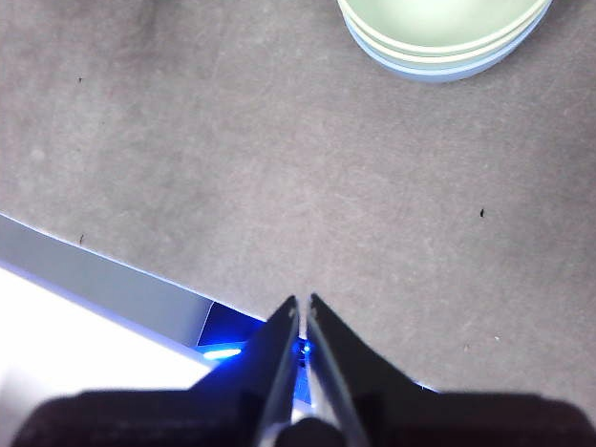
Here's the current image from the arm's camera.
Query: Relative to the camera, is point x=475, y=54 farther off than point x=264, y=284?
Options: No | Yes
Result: No
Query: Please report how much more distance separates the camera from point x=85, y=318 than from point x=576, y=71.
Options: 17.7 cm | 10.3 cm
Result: 10.3 cm
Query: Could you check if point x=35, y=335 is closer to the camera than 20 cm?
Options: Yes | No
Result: No
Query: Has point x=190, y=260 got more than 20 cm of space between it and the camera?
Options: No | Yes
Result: Yes
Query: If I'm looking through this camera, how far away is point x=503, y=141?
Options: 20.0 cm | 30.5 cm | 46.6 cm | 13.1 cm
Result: 30.5 cm
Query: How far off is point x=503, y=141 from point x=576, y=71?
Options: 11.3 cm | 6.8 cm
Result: 6.8 cm
